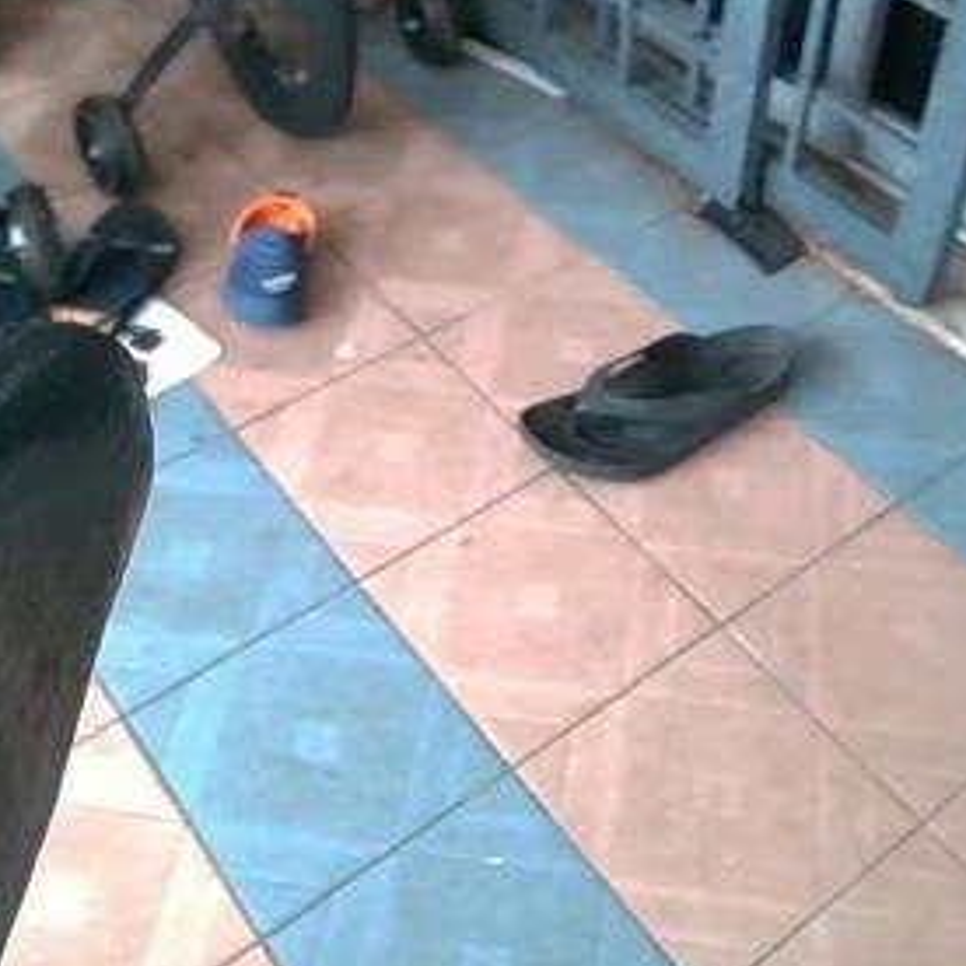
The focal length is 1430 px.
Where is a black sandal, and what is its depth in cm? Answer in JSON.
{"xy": [666, 404], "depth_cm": 118.4}
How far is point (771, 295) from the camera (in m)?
1.35
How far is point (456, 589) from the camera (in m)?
1.10
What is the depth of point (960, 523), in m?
1.15
